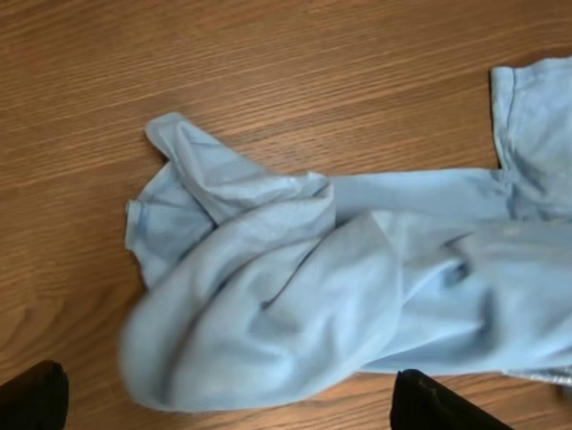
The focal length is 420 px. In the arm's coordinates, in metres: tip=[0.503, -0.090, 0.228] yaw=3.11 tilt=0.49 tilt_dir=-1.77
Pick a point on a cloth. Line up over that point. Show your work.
Cloth: at (323, 278)
Spot straight below the gripper: (206, 291)
Gap right in the image ≈ 0.080 m
Gap up in the image ≈ 0.010 m
Image right, in the arm's axes = (cos(yaw), sin(yaw)) = (cos(3.11), sin(3.11)) = (-1.000, 0.032)
Image up, in the arm's axes = (-sin(yaw), cos(yaw)) = (-0.032, -1.000)
Move = gap right × image right + gap up × image up = 0.080 × (-1.000, 0.032) + 0.010 × (-0.032, -1.000) = (-0.080, -0.007) m
Goal = tip + move = (0.503, -0.090) + (-0.080, -0.007) = (0.423, -0.097) m
Length of the move = √((-0.080)² + (-0.007)²) = 0.080 m
Lined up to begin with (within 0.02 m)? 0.080 ≥ 0.02, so no
